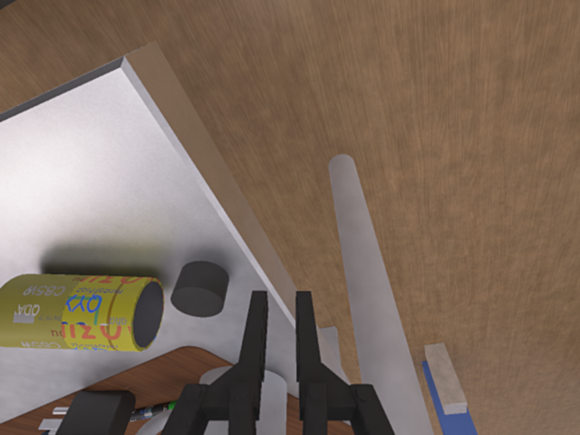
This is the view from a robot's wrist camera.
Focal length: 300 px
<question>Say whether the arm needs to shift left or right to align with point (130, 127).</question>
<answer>Left.</answer>
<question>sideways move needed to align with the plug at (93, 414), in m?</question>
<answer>0.15 meters to the left.</answer>
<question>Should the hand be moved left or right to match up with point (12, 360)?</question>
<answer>Left.</answer>
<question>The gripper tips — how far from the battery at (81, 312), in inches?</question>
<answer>3 inches.</answer>
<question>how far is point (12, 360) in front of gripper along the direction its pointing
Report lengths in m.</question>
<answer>0.02 meters.</answer>
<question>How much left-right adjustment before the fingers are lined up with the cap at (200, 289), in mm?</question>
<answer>35 millimeters to the left.</answer>
